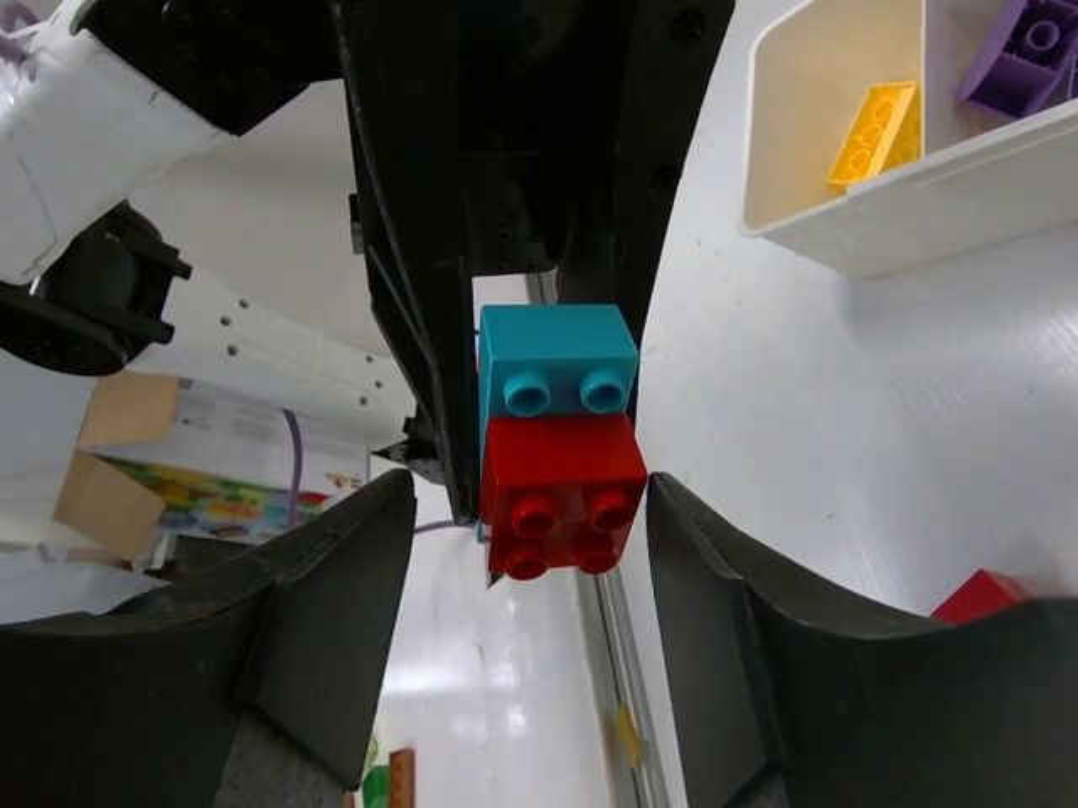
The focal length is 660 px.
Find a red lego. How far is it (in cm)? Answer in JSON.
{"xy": [563, 475], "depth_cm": 13.1}
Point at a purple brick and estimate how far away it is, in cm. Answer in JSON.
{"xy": [1023, 59], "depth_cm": 31.0}
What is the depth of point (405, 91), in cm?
13.0
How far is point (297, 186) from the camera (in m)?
0.700
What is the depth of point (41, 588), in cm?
189.4
